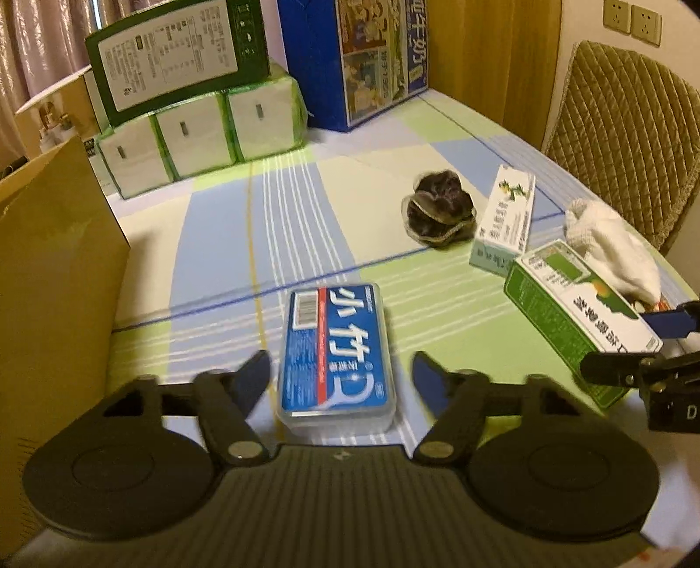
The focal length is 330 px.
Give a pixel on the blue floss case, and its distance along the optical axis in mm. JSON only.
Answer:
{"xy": [335, 354], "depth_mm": 156}

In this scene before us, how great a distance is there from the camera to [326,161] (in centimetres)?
35.6

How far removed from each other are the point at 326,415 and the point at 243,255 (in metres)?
0.162

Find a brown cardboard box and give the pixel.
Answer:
(52, 279)

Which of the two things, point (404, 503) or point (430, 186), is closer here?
point (404, 503)

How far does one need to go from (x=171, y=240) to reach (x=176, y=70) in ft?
0.630

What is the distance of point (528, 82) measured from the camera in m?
0.647

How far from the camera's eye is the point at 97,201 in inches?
8.62

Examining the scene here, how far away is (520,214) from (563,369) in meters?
0.125

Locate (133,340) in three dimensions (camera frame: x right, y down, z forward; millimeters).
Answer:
(-154, 47, 204)

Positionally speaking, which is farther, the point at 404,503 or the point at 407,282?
the point at 407,282

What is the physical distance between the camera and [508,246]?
20.6 centimetres

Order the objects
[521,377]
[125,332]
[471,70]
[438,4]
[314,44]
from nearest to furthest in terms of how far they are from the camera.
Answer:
[521,377] → [125,332] → [314,44] → [438,4] → [471,70]

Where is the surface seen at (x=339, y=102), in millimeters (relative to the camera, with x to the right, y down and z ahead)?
(-2, -225, 377)

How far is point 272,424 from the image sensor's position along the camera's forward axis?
6.31 inches

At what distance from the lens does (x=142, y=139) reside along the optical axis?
1.000 feet

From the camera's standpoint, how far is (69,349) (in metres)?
0.145

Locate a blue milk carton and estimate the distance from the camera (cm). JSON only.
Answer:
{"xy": [350, 60], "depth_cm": 34.7}

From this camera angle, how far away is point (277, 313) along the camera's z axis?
0.216 m

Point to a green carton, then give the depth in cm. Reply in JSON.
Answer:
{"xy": [174, 57], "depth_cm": 25.9}

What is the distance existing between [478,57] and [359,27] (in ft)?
1.336
